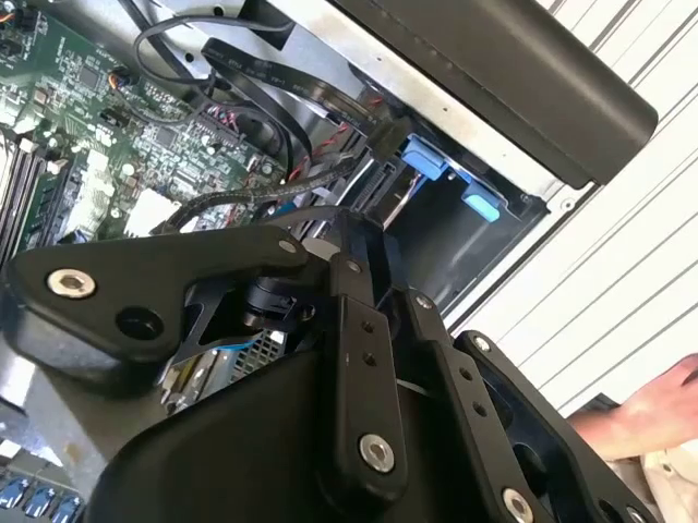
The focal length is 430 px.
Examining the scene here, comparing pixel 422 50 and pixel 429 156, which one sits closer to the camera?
pixel 422 50

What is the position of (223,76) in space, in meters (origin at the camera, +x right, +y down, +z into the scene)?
(-0.083, -0.122, 0.286)

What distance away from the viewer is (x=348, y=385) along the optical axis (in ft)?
0.25

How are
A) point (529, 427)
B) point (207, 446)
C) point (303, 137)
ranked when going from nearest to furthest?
point (207, 446), point (529, 427), point (303, 137)

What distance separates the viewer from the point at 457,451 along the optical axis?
77mm

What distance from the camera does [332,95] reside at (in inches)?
5.30

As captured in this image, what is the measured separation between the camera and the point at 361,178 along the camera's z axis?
0.18 metres

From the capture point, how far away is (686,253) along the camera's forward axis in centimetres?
35.4

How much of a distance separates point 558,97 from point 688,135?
24.0 centimetres

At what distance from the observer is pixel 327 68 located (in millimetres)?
209

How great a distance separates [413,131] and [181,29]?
0.675 ft

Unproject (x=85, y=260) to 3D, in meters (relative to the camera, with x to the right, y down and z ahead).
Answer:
(-0.045, 0.000, 0.074)

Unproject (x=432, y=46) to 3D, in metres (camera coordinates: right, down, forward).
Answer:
(0.028, -0.069, 0.139)

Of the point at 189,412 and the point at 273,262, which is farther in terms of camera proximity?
the point at 273,262

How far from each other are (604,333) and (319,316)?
1.275ft

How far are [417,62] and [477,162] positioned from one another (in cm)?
4.6

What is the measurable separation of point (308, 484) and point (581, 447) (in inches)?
2.51

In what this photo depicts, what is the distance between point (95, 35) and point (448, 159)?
10.40 inches

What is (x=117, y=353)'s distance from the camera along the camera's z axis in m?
0.06

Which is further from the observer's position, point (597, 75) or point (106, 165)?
point (106, 165)

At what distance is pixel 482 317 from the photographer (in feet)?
1.30

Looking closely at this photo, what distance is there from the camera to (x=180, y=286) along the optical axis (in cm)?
8.1

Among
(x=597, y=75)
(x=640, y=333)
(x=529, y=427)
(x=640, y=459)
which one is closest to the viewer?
(x=529, y=427)
